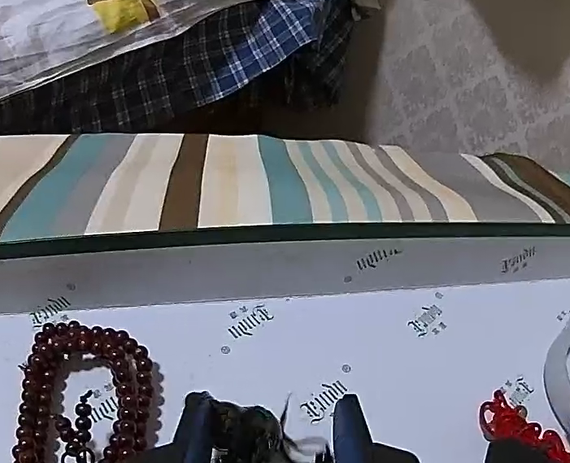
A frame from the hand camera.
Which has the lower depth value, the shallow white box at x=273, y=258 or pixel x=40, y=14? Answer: In this photo, of the shallow white box at x=273, y=258 and pixel x=40, y=14, the one closer to the camera is the shallow white box at x=273, y=258.
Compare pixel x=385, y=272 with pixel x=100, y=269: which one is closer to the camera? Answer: Comparing pixel x=385, y=272 and pixel x=100, y=269, the smaller distance from the camera belongs to pixel x=100, y=269.
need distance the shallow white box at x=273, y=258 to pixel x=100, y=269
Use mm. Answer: A string stretched from the shallow white box at x=273, y=258 to pixel x=100, y=269 would measure 63 mm.
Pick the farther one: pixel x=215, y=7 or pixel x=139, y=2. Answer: Of pixel x=215, y=7 and pixel x=139, y=2, the camera is farther from pixel x=215, y=7.
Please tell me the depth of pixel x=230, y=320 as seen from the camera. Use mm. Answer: Pixel x=230, y=320 has a depth from the camera of 184 mm.
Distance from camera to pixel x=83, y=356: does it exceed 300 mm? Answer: No
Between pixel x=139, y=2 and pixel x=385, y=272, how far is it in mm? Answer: The actual distance between pixel x=385, y=272 and pixel x=139, y=2 is close to 480 mm.
